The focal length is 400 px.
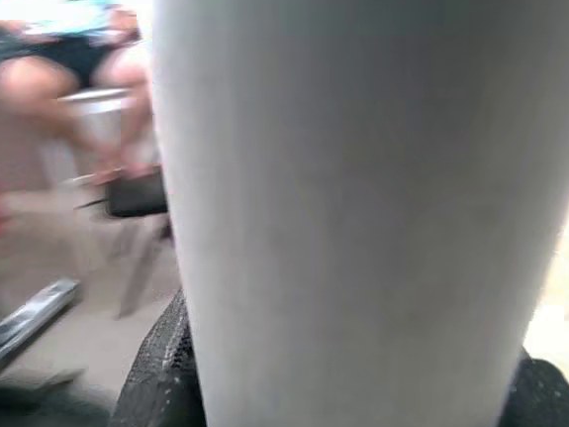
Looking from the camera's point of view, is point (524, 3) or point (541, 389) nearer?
point (524, 3)

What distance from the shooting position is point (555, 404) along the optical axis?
62mm

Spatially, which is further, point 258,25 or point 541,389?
point 541,389

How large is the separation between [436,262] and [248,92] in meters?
0.030

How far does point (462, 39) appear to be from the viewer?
39 millimetres

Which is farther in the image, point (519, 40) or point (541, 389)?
point (541, 389)

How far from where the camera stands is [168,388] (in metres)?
0.060

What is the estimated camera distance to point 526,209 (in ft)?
0.159

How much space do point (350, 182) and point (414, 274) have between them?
0.048 feet

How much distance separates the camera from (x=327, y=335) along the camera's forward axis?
0.175 feet

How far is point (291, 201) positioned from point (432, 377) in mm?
35

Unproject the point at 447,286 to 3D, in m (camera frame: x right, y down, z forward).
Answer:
(0.020, 0.009, 0.051)

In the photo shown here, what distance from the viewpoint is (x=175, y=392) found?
0.060 meters

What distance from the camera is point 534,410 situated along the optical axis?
0.062m

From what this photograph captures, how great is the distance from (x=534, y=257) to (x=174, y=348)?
5.4 centimetres

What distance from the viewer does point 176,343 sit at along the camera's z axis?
65 mm

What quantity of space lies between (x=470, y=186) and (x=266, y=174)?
2.3cm

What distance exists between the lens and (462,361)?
0.193 ft

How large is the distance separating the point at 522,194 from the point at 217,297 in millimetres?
41

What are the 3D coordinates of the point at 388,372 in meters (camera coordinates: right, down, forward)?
(0.014, 0.022, 0.057)

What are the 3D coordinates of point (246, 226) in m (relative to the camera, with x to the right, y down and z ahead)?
(-0.005, 0.002, 0.049)
